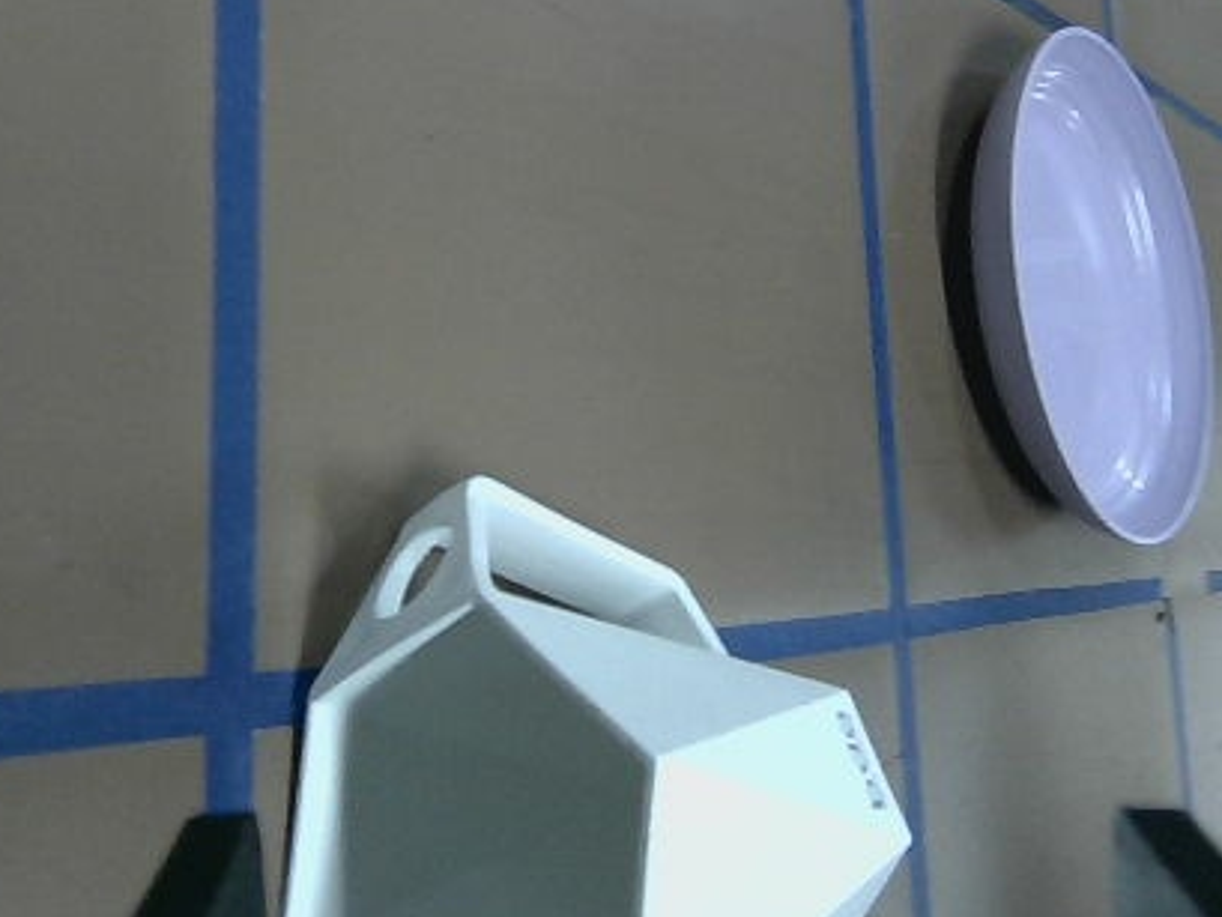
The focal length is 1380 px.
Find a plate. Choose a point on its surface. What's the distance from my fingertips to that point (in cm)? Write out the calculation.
Where the fingertips would meet: pixel (691, 827), depth ≈ 16.0 cm
Plate: pixel (1092, 282), depth ≈ 56.2 cm
Forward = object depth - fingertip depth = 56.2 - 16.0 = 40.2 cm
Right of the fingertips ≈ 19.2 cm
Down from the fingertips ≈ -7.5 cm
Distance = √(forward² + right² + down²) = √(40.2² + 19.2² + (-7.5)²) = 45.2 cm
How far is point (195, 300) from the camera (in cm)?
24.5
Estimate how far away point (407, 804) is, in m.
0.240
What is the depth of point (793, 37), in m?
0.417
